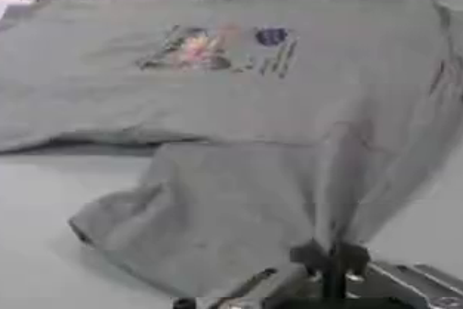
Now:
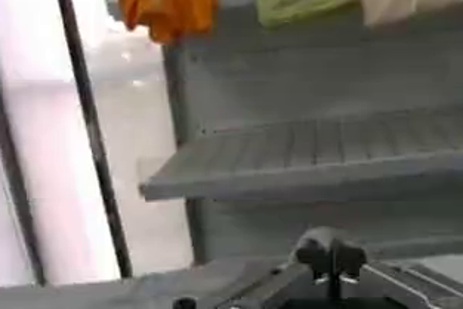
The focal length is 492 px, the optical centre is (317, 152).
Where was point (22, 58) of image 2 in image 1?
out of view
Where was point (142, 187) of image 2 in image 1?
out of view
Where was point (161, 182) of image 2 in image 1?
out of view
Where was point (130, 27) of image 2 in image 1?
out of view
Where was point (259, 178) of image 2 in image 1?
out of view
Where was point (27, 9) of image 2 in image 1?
out of view
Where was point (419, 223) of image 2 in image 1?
hidden
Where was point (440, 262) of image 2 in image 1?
out of view
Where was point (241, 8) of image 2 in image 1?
out of view
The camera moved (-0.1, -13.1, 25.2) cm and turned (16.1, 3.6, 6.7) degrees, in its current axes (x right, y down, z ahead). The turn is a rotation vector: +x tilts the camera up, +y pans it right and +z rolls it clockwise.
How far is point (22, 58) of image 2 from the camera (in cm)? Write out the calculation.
In image 1: out of view, so can't triangulate
Depth by eye ≈ 157.9 cm
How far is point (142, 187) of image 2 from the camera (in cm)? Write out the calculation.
In image 1: out of view, so can't triangulate
Depth by eye ≈ 100.0 cm
